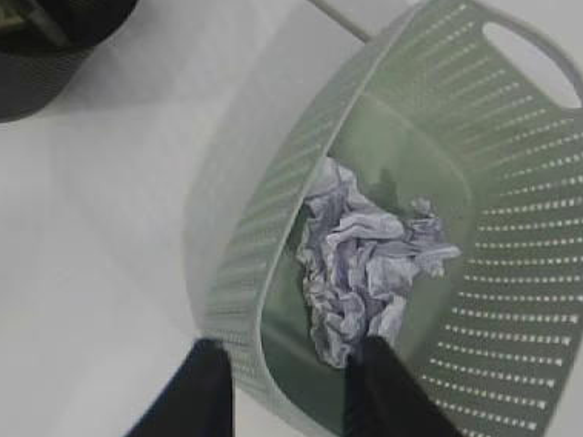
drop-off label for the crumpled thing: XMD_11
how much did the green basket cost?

can't tell from the photo

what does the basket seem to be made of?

plastic, by the look of it

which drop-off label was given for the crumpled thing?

the drop-off label is XMD_11.

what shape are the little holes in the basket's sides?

they're small, narrow elongated slots.

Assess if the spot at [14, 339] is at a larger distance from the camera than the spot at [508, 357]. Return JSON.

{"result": false}

